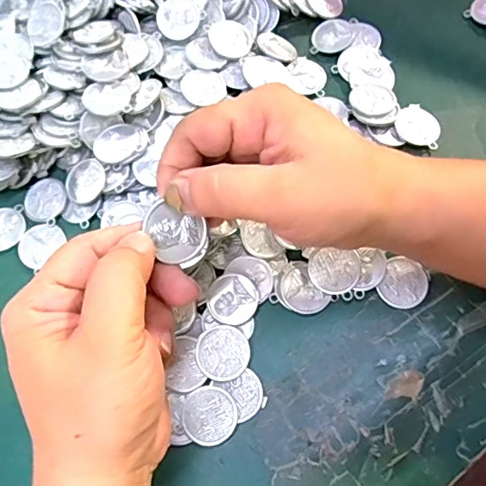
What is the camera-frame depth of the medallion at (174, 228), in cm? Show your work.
Edge pixels: (143, 220), (202, 247)
True span across the line of sight ~ 2.9 cm
Span in the image = sqrt((202 - 143)**2 + (247 - 220)**2) = 65 px
Focal length ~ 500 px
Depth = focal length * true span / span in the image = 500 * 2.9 / 65 = 22.3 cm
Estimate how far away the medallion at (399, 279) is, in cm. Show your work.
Edge pixels: (413, 260), (394, 308)
True span across the line of sight ~ 3.0 cm
Span in the image = sqrt((413 - 394)**2 + (308 - 260)**2) = 52 px
Depth = focal length * true span / span in the image = 500 * 3.0 / 52 = 28.8 cm
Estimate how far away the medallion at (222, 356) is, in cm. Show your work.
Edge pixels: (222, 324), (222, 382)
True span across the line of sight ~ 3.2 cm
Span in the image = 382 - 324 = 58 px
Depth = focal length * true span / span in the image = 500 * 3.2 / 58 = 27.6 cm
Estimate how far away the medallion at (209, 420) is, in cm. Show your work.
Edge pixels: (209, 385), (209, 446)
True span across the line of sight ~ 3.3 cm
Span in the image = 446 - 385 = 61 px
Depth = focal length * true span / span in the image = 500 * 3.3 / 61 = 27.0 cm
